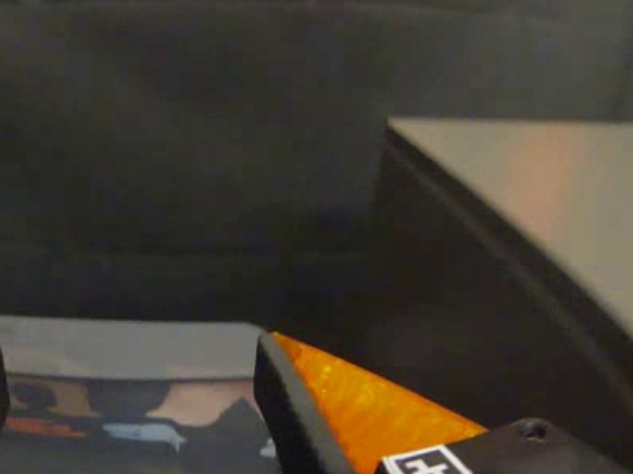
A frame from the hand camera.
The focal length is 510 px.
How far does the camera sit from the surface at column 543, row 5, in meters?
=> It's about 0.607 m away.
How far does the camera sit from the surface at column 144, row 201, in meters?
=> It's about 0.619 m away.
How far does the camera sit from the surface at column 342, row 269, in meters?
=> It's about 0.737 m away.
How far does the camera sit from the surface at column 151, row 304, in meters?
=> It's about 0.707 m away.
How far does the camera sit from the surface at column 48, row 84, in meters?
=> It's about 0.511 m away.
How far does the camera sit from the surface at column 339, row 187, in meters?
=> It's about 0.666 m away.
